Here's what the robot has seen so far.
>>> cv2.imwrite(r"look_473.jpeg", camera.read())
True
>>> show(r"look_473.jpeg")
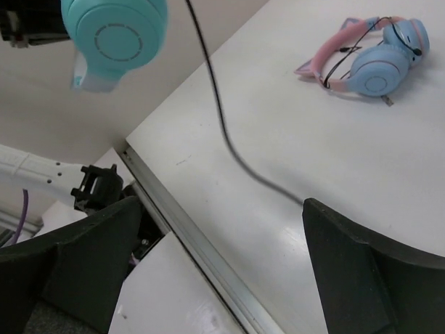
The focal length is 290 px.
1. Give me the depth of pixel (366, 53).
I'd say 45.6 centimeters.
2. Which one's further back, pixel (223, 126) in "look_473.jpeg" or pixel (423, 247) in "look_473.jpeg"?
Pixel (223, 126) in "look_473.jpeg" is the farther one.
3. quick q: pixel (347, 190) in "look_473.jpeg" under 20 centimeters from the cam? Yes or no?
No.
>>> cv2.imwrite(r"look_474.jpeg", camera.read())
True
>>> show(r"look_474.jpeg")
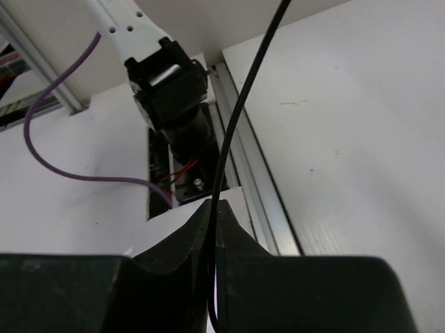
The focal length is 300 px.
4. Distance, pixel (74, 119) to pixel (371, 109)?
Around 56.9 centimeters, point to point.
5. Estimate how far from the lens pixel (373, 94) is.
I'd say 40.4 centimeters.
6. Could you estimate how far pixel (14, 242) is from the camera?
43.1 centimeters.
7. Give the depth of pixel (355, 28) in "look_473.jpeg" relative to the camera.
It's roughly 56.8 centimeters from the lens.
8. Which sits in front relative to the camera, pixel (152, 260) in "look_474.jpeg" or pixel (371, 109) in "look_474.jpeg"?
Pixel (152, 260) in "look_474.jpeg" is closer to the camera.
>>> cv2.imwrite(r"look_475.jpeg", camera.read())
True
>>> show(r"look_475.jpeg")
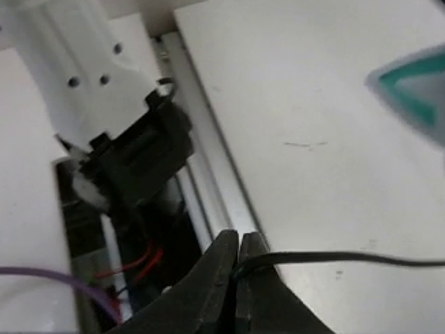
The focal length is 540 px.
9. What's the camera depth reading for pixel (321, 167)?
Around 50.1 centimeters.
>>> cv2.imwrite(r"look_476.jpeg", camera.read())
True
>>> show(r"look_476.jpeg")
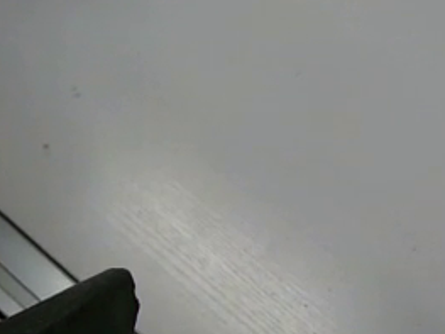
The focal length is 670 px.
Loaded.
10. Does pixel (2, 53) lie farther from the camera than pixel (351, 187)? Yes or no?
Yes.
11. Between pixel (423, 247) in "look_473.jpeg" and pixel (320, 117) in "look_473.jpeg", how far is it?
Best guess: 27.3 centimeters.
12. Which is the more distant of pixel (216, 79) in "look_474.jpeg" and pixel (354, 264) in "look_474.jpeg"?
I'd go with pixel (216, 79) in "look_474.jpeg".
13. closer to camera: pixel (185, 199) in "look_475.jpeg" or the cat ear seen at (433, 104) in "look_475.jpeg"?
The cat ear seen at (433, 104) in "look_475.jpeg" is the nearer one.
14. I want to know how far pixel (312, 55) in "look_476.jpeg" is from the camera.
Its depth is about 43.5 centimeters.
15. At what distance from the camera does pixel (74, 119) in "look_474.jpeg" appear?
About 63.0 centimeters.
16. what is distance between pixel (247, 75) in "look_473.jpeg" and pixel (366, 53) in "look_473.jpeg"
It's about 30.5 centimeters.
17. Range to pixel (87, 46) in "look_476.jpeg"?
Somewhere near 46.1 centimeters.
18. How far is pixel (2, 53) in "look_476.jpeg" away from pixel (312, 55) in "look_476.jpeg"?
Around 20.1 centimeters, point to point.
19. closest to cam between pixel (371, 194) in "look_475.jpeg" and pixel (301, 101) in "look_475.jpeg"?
Closer: pixel (371, 194) in "look_475.jpeg"
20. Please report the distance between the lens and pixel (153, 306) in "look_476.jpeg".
Around 38.4 centimeters.
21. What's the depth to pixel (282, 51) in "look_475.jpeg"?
The depth is 60.3 centimeters.
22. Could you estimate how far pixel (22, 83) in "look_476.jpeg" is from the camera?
About 45.6 centimeters from the camera.
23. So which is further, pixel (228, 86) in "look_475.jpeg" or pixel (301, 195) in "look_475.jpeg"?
Pixel (228, 86) in "look_475.jpeg" is the more distant one.
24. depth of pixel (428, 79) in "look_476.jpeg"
Somewhere near 41.7 centimeters.
